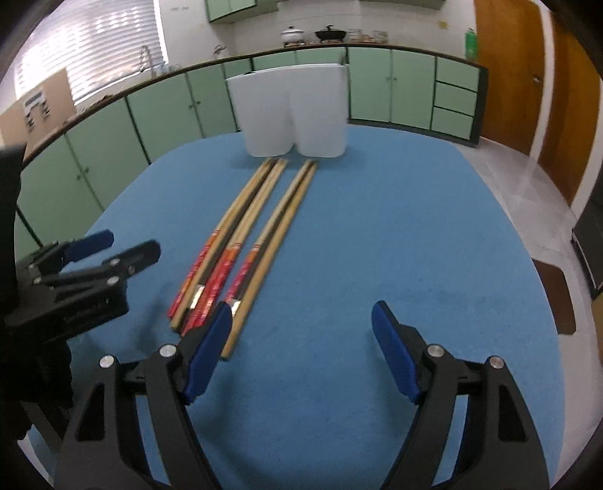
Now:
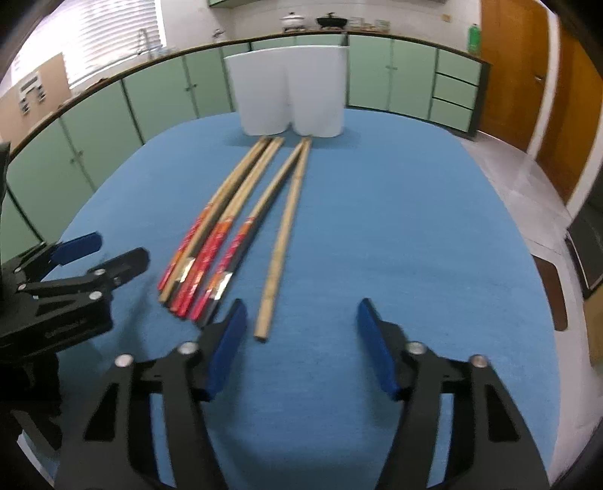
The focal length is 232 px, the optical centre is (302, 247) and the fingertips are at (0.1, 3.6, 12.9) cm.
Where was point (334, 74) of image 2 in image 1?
[335, 92]
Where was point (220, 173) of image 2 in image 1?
[226, 198]
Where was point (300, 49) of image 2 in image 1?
[301, 68]
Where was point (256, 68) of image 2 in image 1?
[258, 89]
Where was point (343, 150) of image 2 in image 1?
[348, 169]
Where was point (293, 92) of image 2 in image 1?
[296, 112]
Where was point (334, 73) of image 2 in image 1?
[335, 92]
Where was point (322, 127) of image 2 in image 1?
[325, 148]
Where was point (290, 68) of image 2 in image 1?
[291, 88]
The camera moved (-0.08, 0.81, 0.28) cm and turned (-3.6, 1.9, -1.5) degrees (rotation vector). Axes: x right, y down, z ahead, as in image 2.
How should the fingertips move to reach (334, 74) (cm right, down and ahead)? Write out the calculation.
Same point in image 1: (335, 92)
Lens distortion: too large to triangulate
Depth by eye ≈ 20.7 cm
Right of the camera ≈ 3.6 cm
Down from the camera ≈ -19.6 cm
Offset = (right, down, depth) − fingertips = (3.6, -19.6, 20.7) − (0.1, 3.6, 12.9) = (3.5, -23.2, 7.8) cm
Between the fingers? no
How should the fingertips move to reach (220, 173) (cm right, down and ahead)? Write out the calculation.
Same point in image 1: (226, 198)
Lens distortion: small
Corrected for the turn = (226, 198) rotated by (3.6, -1.9, 1.5) degrees = (218, 180)
Disparity in y = 180 − 173 = 7 px, too small to triangulate
Depth by eye ≈ 23.4 cm
Right of the camera ≈ -9.0 cm
Down from the camera ≈ -8.1 cm
Offset = (right, down, depth) − fingertips = (-9.0, -8.1, 23.4) − (0.1, 3.6, 12.9) = (-9.1, -11.7, 10.5) cm
Between the fingers? no
